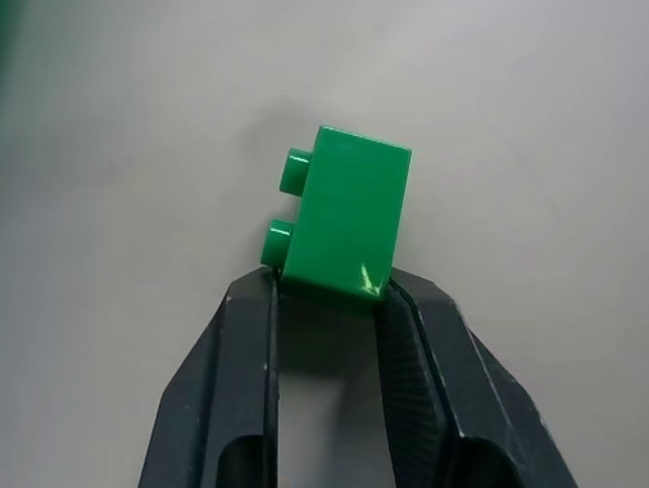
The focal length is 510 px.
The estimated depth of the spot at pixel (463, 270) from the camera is 10.6 cm.
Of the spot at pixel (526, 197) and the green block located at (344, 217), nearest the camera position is the green block located at (344, 217).
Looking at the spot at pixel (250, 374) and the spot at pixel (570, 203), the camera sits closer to the spot at pixel (250, 374).
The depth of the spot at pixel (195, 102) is 12.1 cm.
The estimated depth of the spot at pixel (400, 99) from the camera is 12.2 cm.
